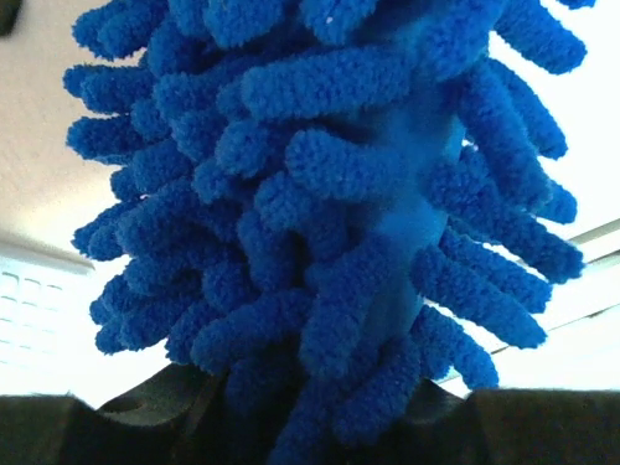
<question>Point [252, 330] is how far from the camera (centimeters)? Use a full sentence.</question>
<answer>The distance between the lens and point [252, 330] is 8.1 cm.</answer>
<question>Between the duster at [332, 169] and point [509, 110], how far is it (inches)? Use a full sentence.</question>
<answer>The distance of point [509, 110] from the duster at [332, 169] is about 1.2 in.</answer>
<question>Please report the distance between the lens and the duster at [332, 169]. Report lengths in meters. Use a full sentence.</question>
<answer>The camera sees the duster at [332, 169] at a depth of 0.070 m.</answer>
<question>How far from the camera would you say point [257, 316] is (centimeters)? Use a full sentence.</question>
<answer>The distance from the camera to point [257, 316] is 8.1 cm.</answer>
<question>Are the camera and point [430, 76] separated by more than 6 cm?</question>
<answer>yep</answer>
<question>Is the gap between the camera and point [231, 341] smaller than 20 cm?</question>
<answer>yep</answer>
